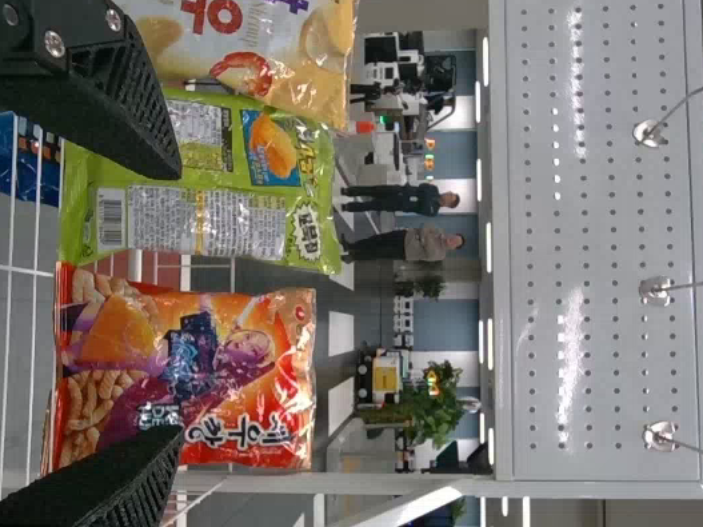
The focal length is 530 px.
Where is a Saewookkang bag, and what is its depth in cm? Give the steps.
Position in the image: (216, 366)
Opposite edges: (58, 368), (314, 387)
Size in the image = √((314 − 58)² + (387 − 368)²) = 257 px
Physical size ≈ 20.4 cm
Depth = focal length × physical size ÷ size in the image = 530 × 20.4 ÷ 257 = 42.1 cm
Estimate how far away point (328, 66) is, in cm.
49.7
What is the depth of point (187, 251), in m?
0.438
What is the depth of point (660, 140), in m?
0.445
